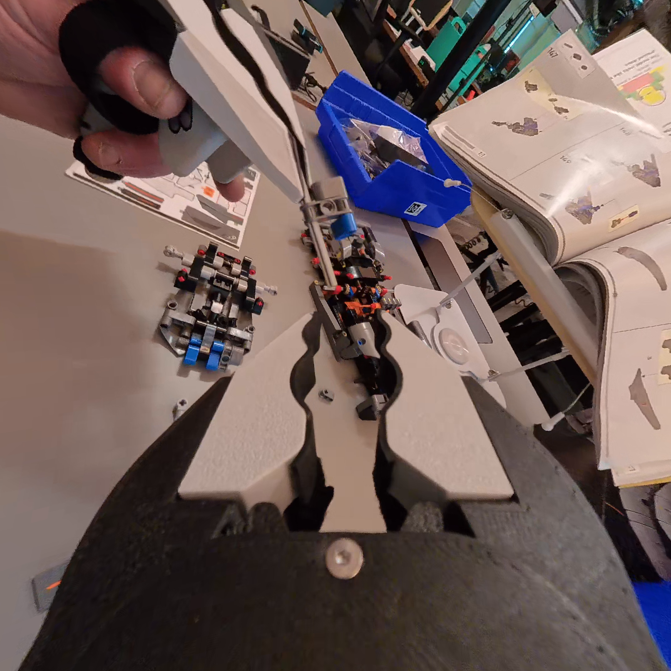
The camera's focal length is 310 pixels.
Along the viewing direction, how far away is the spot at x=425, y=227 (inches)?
It's about 26 in away.

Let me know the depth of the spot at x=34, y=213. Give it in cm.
Close to 25 cm.

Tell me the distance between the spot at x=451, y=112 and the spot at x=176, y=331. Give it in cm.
Just about 43 cm.

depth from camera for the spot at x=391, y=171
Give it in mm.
About 477 mm.

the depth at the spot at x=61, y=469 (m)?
Roughly 0.19 m.

